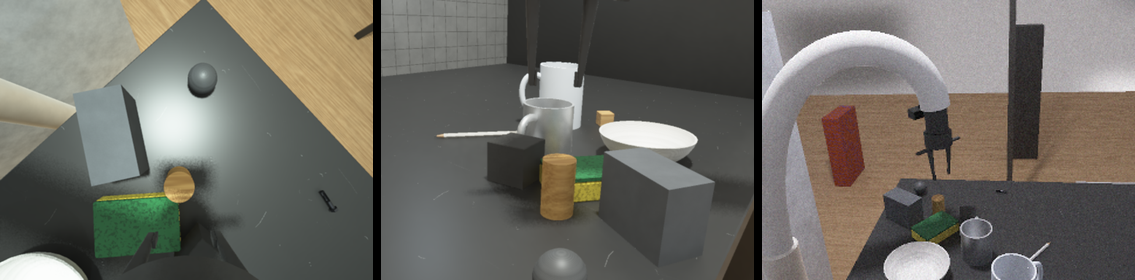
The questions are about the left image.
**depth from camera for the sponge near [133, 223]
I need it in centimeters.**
Approximately 24.5 cm

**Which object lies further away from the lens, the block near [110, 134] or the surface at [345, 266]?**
The surface at [345, 266]

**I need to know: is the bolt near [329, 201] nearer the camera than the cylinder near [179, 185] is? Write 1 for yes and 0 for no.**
0

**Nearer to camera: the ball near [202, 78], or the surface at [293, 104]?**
The ball near [202, 78]

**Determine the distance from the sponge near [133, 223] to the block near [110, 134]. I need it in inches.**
Approximately 4.6 in

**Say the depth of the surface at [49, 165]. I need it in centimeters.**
Approximately 27.2 cm

